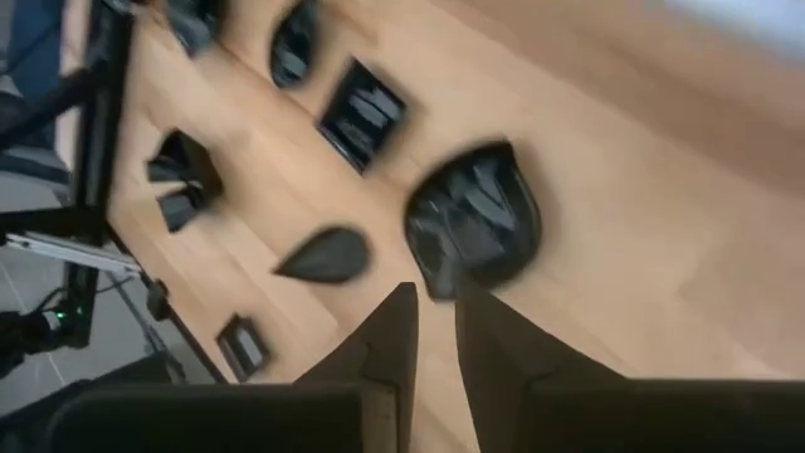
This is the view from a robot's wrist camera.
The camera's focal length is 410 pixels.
Checking alignment with the square black plate near <365, 113>: does the arm go left or right? Tell me briefly. Answer: Left.
In the approach direction, what's the distance between the fingertips and the square black plate near <365, 113> (centimeters)? Tell me briefly. Answer: That'd be 20.5 cm.
I'd like to know the vertical offset, gripper frame, from my fingers' line to the square black plate near <365, 113>. Give it in centimeters. Tell me briefly. Answer: Nudge it 3.1 cm up.
